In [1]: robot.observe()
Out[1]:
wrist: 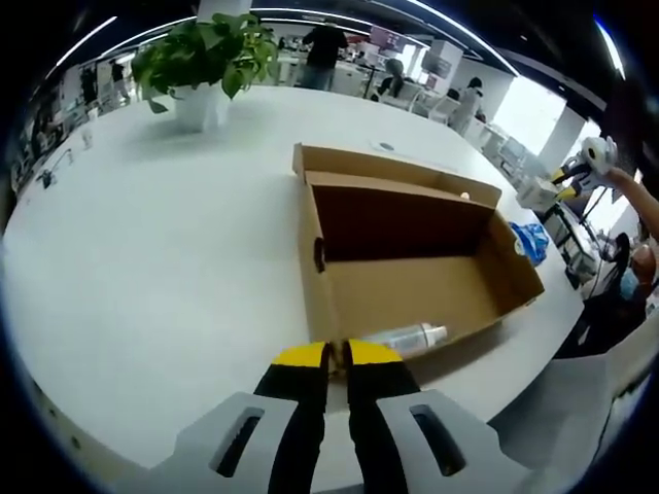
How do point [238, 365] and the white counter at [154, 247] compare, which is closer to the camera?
Point [238, 365]
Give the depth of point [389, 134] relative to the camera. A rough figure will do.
60 cm
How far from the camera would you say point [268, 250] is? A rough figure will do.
24 cm
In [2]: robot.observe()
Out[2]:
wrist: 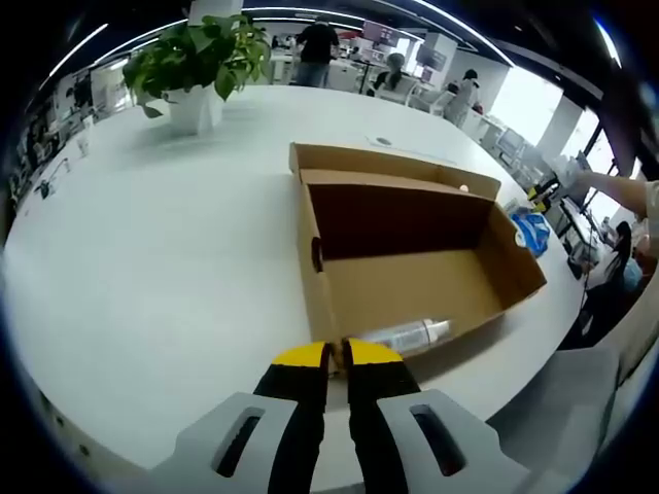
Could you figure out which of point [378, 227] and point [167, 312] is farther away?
Point [378, 227]
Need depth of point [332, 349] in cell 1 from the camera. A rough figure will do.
11 cm
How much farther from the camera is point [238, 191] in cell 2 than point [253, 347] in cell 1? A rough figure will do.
12 cm
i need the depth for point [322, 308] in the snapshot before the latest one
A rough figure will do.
14 cm
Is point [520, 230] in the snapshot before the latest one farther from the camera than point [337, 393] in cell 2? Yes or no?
Yes
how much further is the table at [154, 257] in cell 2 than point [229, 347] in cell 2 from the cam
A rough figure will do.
3 cm
